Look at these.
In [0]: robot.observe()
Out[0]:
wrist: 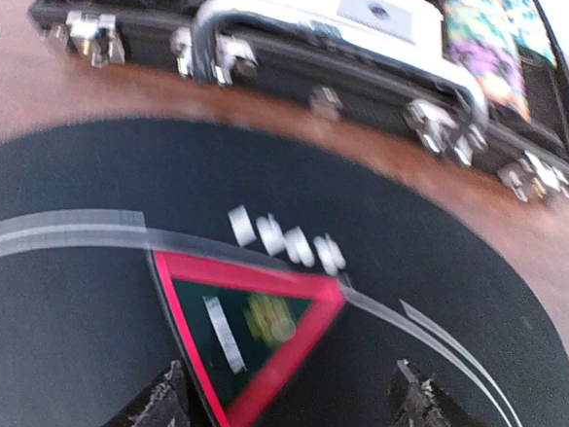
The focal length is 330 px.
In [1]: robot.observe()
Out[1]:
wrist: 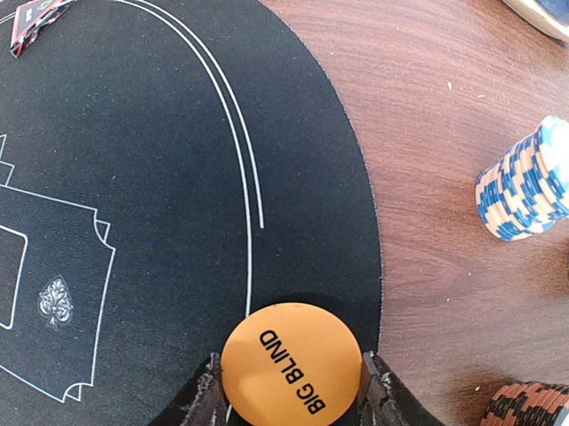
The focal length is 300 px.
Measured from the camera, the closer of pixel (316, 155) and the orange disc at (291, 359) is the orange disc at (291, 359).
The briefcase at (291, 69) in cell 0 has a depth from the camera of 4.5 in.
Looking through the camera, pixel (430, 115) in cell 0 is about 4.4 in away.
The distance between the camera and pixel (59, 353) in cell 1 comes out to 3.6 in.
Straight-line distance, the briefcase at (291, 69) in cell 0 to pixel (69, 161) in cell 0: 3.8 in.
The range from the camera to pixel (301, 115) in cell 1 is 5.1 in.
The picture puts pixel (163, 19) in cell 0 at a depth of 4.1 in.
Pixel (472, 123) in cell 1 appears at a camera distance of 5.6 in.
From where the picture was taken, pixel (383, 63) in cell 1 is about 5.7 in away.
